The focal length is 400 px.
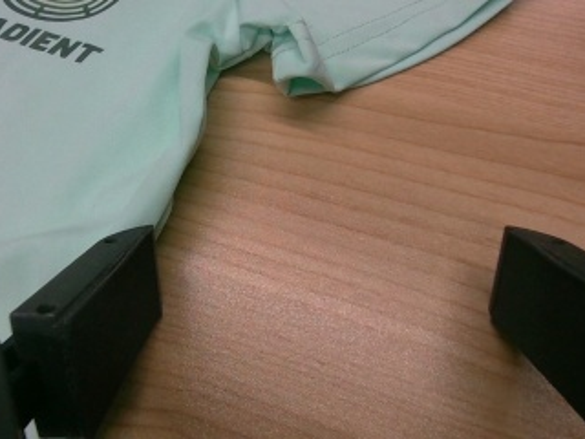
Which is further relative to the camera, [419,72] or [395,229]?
[419,72]

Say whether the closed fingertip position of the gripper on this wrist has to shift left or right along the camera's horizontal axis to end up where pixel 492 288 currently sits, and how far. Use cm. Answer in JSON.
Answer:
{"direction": "right", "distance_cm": 4.3}

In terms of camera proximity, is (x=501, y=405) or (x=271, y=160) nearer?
(x=501, y=405)

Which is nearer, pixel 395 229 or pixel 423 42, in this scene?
pixel 395 229

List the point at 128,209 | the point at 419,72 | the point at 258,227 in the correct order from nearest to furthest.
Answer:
the point at 128,209
the point at 258,227
the point at 419,72

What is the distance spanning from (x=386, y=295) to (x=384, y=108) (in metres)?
0.065

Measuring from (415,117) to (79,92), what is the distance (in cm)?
11.6

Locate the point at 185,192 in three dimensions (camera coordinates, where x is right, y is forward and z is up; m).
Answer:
(-0.033, 0.123, 0.008)

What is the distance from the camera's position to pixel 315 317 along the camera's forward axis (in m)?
0.104

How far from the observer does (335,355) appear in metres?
0.100

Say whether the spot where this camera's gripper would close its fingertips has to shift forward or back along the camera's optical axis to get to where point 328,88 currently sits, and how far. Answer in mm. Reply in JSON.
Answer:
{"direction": "forward", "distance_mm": 24}

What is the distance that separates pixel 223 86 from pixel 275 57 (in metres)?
0.022

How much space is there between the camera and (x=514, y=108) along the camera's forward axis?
0.446 feet

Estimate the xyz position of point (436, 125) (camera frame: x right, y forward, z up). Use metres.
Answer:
(0.048, 0.133, 0.032)

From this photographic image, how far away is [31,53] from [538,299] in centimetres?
17.6

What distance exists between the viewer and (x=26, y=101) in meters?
0.135

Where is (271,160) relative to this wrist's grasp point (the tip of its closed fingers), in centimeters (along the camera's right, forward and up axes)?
(-1.5, 1.5, 2.5)

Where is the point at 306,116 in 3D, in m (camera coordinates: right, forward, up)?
(0.005, 0.135, 0.035)

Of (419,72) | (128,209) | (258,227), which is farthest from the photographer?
(419,72)

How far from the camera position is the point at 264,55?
149 mm

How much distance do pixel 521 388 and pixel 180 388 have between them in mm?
84

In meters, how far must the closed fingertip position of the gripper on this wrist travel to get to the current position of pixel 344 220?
0.011

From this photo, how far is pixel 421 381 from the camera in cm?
9.8

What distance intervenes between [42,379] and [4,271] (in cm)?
4.9

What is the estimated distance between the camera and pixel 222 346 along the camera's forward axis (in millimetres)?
101

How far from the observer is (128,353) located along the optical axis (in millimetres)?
73

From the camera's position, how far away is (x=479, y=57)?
0.479ft
